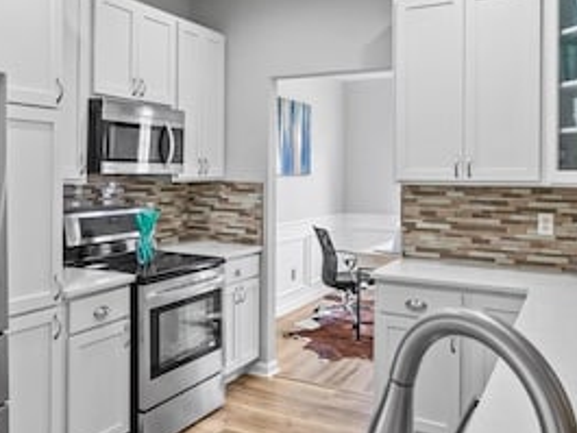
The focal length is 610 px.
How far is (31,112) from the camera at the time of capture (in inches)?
93.2

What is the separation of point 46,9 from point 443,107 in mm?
2047

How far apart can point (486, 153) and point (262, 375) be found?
210 cm

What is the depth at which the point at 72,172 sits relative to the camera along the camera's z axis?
9.51 ft

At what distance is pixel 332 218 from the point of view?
7.45 meters

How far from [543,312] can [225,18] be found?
288cm

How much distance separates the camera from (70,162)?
286cm

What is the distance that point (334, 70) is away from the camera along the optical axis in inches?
154

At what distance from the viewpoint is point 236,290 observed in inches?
154

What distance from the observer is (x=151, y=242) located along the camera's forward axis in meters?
3.55

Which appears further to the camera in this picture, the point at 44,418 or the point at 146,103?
the point at 146,103

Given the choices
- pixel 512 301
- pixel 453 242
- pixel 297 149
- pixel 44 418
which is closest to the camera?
pixel 44 418

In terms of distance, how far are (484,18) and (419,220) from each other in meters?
1.20

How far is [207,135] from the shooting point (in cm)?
407

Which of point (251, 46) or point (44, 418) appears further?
point (251, 46)

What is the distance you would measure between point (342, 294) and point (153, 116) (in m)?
3.84

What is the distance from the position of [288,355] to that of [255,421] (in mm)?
1236

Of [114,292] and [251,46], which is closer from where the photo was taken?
[114,292]

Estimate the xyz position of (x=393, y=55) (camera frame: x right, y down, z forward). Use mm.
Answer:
(601, -963, 3622)

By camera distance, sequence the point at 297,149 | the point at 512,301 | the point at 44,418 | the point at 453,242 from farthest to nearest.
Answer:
the point at 297,149, the point at 453,242, the point at 512,301, the point at 44,418

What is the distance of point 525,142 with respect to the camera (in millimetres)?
3125

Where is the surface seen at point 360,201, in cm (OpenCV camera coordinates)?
(86, -22, 774)

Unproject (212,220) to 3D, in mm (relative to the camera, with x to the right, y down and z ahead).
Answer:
(-569, 20, 4375)
